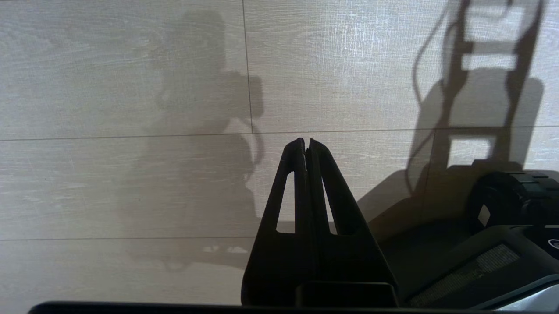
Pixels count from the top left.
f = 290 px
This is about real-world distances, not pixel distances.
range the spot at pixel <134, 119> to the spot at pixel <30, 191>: 251 millimetres
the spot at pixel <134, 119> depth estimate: 443 millimetres
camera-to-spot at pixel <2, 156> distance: 476 millimetres
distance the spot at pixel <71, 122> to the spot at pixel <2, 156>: 147 millimetres
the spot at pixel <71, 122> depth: 449 millimetres
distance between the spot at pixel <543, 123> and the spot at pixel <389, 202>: 254 millimetres
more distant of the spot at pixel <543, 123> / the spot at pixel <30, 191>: the spot at pixel <30, 191>
